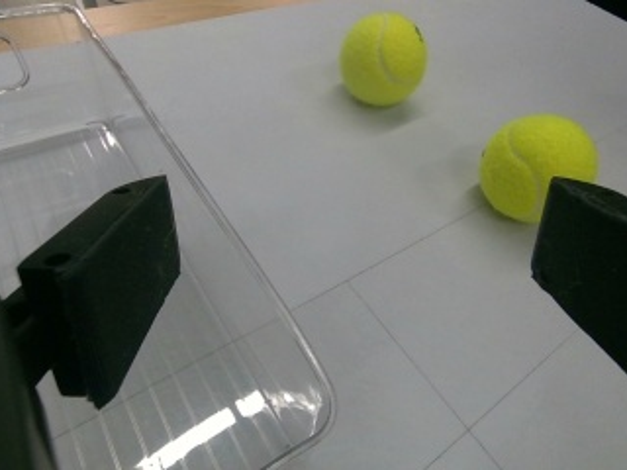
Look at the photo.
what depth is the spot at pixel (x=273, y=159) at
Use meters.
It's roughly 0.284 m from the lens.
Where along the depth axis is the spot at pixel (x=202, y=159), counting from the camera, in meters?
0.277 m or so.
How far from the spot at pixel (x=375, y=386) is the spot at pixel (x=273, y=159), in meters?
Best guess: 0.160 m.
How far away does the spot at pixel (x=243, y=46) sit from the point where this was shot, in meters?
Looks like 0.376 m.
